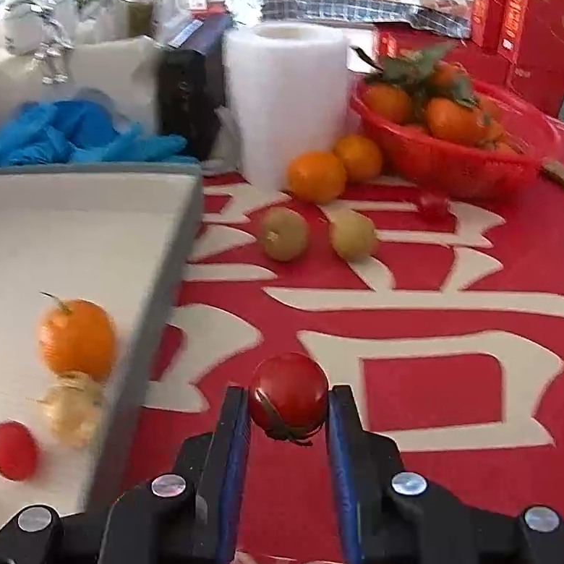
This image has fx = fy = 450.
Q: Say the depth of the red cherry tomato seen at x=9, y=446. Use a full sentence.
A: From the viewpoint of this photo, the red cherry tomato seen at x=9, y=446 is 5.3 inches away.
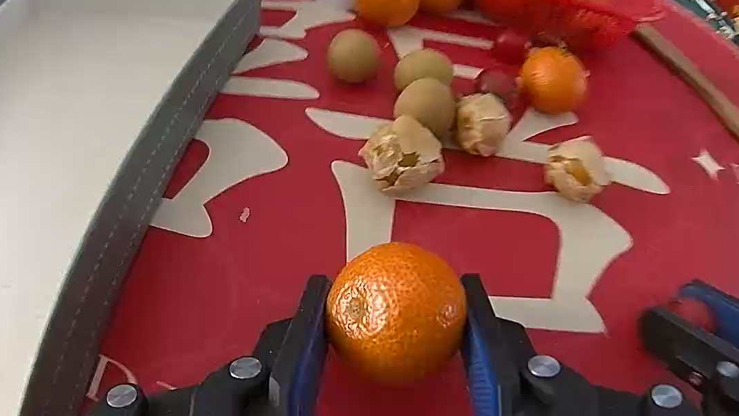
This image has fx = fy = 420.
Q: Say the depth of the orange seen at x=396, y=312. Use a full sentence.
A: From the viewpoint of this photo, the orange seen at x=396, y=312 is 3.8 inches away.
